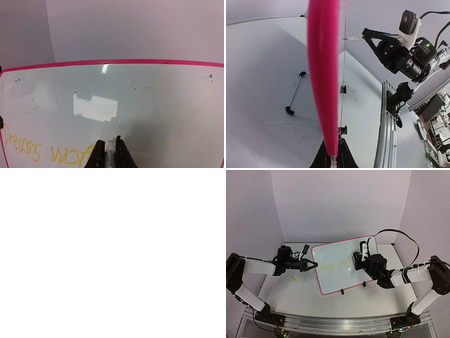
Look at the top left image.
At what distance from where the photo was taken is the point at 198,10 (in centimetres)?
30.6

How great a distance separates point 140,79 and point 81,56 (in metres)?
0.604

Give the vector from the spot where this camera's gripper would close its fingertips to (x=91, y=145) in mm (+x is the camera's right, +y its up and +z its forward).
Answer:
(-25, -28, 47)

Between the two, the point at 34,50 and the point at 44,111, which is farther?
the point at 34,50

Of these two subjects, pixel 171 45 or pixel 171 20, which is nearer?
pixel 171 20

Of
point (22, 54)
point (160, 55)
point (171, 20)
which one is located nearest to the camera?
point (171, 20)

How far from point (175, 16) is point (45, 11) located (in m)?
0.775

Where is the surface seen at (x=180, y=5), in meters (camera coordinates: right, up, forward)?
(0.270, 0.297, 0.334)

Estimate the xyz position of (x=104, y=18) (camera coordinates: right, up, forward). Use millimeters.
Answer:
(-23, 312, 510)

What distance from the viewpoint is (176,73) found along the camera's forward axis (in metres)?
0.135

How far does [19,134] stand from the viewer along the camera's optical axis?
0.159 m

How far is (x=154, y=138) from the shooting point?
132 mm

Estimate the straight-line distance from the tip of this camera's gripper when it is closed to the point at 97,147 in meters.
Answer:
0.020

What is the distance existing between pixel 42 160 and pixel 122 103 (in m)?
0.160

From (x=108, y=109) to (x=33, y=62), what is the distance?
73.8 centimetres

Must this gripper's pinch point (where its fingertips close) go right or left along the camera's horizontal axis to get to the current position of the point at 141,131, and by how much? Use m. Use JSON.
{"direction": "right", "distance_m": 0.037}

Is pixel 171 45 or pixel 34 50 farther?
pixel 34 50

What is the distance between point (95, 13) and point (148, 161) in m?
0.604

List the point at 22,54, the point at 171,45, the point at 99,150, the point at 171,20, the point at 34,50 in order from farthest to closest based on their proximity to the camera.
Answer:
the point at 34,50
the point at 22,54
the point at 171,45
the point at 171,20
the point at 99,150

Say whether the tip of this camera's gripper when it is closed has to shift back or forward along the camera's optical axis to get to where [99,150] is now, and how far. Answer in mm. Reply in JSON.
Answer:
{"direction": "back", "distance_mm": 18}

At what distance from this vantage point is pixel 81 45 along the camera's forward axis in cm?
65.1

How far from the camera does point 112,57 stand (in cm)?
59.8

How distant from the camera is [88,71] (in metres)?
0.150

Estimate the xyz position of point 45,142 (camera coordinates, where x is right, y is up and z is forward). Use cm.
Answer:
(-9.6, -8.8, 15.0)

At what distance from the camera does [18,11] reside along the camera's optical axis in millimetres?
467

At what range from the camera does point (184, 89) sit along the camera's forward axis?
13.2 cm
